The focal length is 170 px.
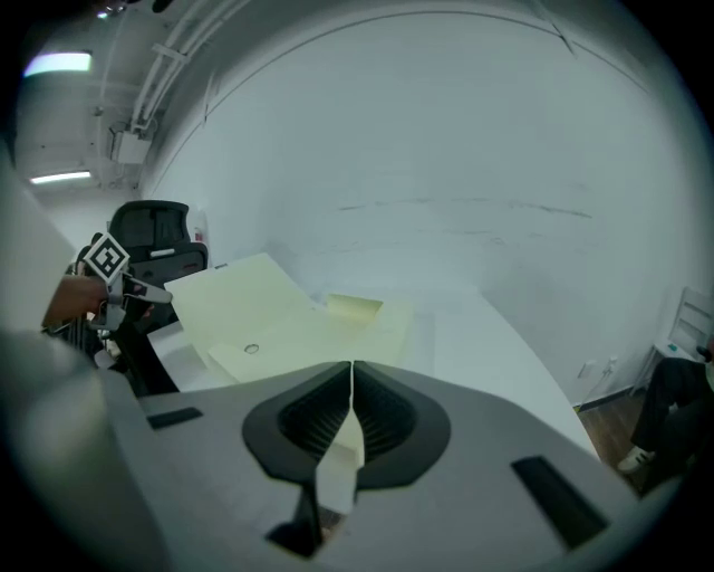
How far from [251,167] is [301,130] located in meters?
0.364

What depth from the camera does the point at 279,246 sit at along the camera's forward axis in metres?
0.773

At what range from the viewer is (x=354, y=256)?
653 mm

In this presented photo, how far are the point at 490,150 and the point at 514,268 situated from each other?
0.417 meters

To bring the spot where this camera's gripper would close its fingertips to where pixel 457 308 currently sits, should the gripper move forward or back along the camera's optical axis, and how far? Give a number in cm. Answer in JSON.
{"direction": "forward", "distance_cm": 31.1}

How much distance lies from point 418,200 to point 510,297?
0.481 m

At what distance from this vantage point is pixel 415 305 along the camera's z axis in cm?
46.4

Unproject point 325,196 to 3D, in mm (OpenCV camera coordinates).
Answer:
(-135, -352, 637)

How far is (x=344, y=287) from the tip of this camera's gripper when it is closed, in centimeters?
58.2

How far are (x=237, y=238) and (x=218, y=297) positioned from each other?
2.437ft

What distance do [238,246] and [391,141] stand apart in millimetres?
980

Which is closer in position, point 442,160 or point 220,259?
point 442,160

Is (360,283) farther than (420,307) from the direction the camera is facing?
Yes

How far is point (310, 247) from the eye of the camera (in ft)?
2.336

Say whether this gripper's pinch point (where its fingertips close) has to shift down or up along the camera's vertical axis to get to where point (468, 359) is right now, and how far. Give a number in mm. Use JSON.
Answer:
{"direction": "down", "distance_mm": 76}

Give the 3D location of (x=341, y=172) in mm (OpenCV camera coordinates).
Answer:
(-64, -430, 593)

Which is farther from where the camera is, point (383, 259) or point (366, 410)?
point (383, 259)

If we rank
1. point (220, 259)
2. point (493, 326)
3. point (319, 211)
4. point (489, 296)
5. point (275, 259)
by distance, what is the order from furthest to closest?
1. point (220, 259)
2. point (275, 259)
3. point (319, 211)
4. point (489, 296)
5. point (493, 326)

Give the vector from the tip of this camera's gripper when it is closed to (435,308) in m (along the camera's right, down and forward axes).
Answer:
(0.217, 0.020, 0.325)

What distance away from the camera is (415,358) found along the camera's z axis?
264 mm

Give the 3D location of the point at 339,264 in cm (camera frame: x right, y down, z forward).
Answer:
(-7.6, -7.4, 68.3)

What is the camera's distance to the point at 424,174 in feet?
1.637

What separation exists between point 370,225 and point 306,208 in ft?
0.994

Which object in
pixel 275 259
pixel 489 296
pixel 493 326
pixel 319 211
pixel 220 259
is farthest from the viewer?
pixel 220 259

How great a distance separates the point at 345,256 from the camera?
66.7 centimetres

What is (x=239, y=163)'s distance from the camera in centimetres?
76.3

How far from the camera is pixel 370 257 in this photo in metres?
0.633
